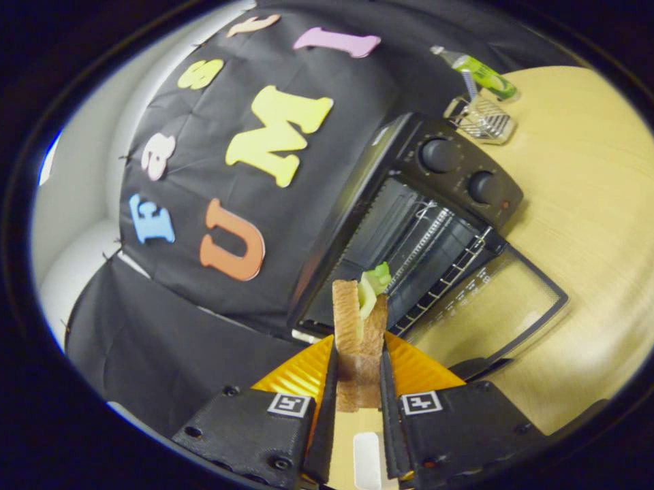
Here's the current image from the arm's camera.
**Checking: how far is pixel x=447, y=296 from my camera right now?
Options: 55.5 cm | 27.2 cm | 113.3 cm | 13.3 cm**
27.2 cm

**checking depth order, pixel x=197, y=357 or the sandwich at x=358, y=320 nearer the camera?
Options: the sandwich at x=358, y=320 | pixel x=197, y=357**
the sandwich at x=358, y=320

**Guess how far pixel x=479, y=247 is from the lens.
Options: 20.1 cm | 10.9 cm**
20.1 cm

